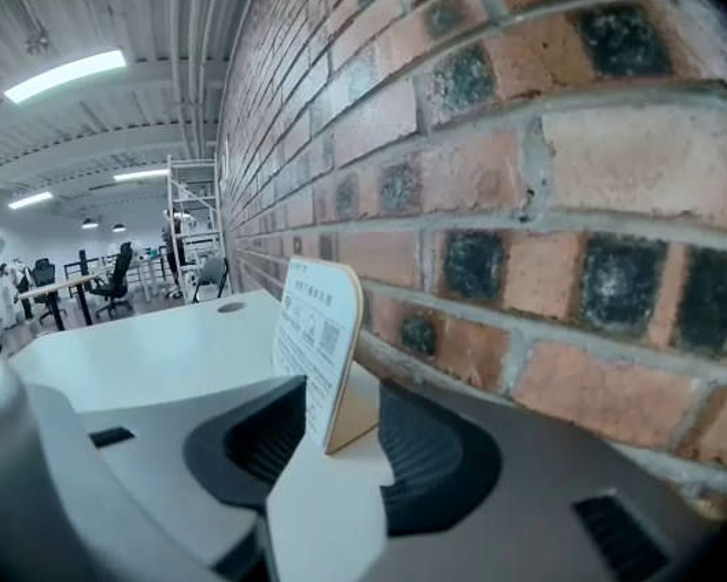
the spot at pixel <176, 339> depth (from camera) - 256 millimeters
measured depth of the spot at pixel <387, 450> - 99 millimeters
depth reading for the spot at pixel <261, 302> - 410 millimeters
